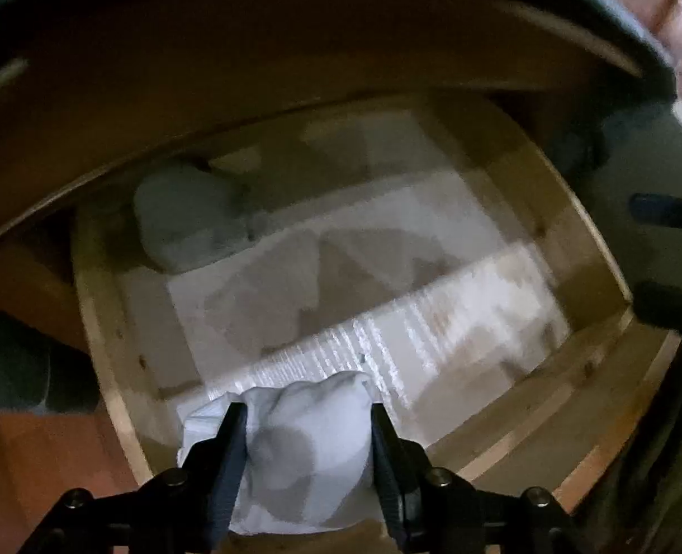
Farther one, pixel x=263, y=86 or pixel x=430, y=266?
(1) pixel x=430, y=266 (2) pixel x=263, y=86
(1)
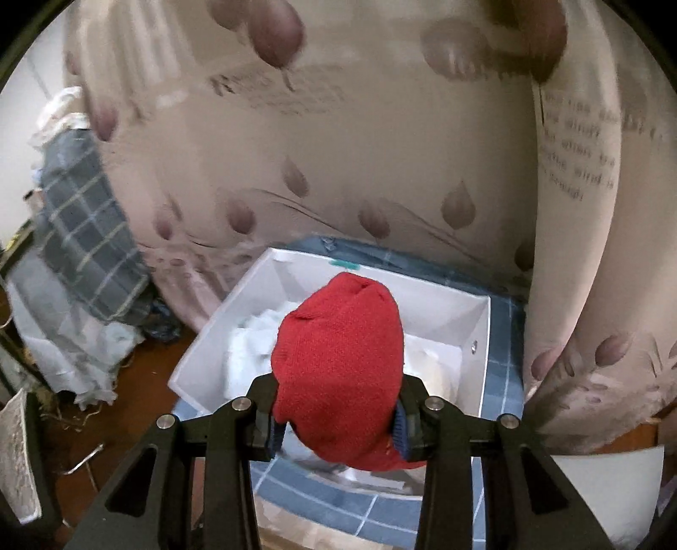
Farther one, pixel x=477, y=428 or pixel x=266, y=187?
(1) pixel x=477, y=428 (2) pixel x=266, y=187
(2)
